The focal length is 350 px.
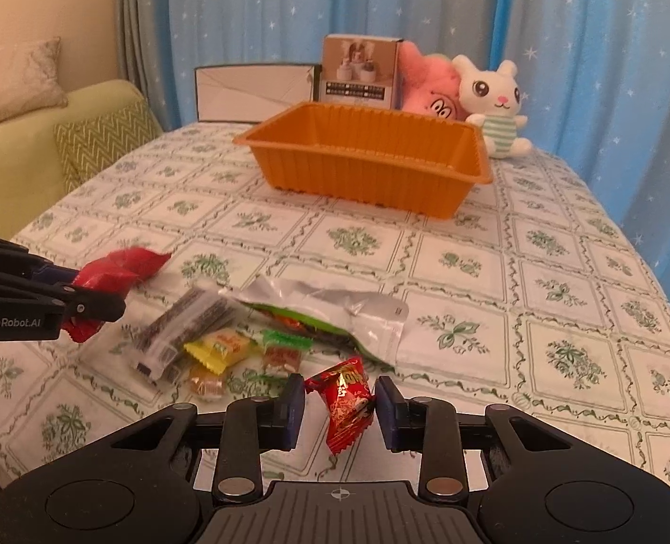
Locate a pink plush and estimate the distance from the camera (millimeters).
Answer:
(431,90), 554 millimeters

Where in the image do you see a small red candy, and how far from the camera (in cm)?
[348,398], 13.2 cm

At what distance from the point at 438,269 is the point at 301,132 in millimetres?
315

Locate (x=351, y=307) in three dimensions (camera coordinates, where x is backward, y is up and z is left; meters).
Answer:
(-0.227, -0.022, -0.010)

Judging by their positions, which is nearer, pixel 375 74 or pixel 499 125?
pixel 499 125

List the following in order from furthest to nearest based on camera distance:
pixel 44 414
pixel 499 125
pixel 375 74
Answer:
pixel 375 74 > pixel 499 125 > pixel 44 414

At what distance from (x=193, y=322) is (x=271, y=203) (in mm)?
205

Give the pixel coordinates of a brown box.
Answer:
(360, 73)

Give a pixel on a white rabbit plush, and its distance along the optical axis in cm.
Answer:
(495, 109), 50.3 cm

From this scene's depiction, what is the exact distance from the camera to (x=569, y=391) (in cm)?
19.2

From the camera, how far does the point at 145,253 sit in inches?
10.30

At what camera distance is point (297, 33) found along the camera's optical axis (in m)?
0.857

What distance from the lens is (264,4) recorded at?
0.845m

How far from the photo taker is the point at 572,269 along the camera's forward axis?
30.7 centimetres

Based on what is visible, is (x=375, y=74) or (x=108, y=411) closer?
(x=108, y=411)

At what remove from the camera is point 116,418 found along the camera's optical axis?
17.1 centimetres

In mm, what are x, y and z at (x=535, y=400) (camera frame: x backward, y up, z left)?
(-189, -80, -128)

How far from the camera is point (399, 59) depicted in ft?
1.777

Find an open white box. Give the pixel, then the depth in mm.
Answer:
(255, 92), 620 mm

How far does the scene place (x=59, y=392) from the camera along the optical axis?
0.178m

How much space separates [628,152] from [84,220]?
1040mm

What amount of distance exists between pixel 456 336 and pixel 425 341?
0.024 m

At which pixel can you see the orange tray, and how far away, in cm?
(374, 175), 34.3 cm
